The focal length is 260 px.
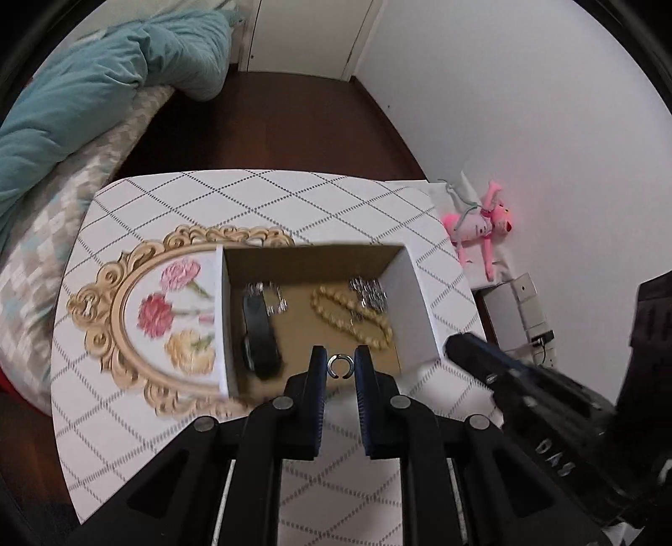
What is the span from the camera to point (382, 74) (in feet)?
4.29

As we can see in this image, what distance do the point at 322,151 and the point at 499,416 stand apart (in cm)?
123.8

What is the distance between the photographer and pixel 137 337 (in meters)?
0.20

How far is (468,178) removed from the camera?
0.87 meters

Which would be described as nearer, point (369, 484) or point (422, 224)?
point (369, 484)

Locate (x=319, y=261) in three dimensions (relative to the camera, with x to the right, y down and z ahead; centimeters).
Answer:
(-1.9, -2.3, 25.0)

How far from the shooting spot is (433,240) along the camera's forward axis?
0.38 meters

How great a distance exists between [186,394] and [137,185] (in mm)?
301

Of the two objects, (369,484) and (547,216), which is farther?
(547,216)

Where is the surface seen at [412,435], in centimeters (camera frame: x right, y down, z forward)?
(2.3, 4.6, 6.7)

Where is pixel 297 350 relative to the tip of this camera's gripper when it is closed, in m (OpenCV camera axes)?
(-0.041, 0.030, 0.117)

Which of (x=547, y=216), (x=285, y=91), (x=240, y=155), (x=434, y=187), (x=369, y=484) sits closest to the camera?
(x=369, y=484)

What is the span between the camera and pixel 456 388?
0.916ft

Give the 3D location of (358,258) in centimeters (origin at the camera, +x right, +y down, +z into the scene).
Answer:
(2.0, -2.7, 26.1)

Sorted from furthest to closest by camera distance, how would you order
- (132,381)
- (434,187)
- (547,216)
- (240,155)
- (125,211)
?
(240,155) > (434,187) > (547,216) > (125,211) > (132,381)

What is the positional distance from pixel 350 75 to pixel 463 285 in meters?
2.24

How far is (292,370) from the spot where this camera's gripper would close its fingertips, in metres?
0.13

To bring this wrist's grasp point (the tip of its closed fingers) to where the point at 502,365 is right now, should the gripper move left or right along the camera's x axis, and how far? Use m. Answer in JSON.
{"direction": "right", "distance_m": 0.093}

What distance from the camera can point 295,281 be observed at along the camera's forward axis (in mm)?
271

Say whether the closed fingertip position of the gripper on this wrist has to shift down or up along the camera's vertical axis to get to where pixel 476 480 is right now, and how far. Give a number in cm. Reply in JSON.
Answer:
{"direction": "down", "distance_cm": 2.2}

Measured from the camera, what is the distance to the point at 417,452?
6.1 cm

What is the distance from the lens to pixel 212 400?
0.20 meters

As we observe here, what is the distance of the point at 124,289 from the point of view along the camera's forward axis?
214 millimetres

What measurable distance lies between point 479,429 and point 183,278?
0.931ft

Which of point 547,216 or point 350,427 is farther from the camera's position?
point 547,216

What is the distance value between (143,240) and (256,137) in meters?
1.07

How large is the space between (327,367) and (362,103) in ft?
6.62
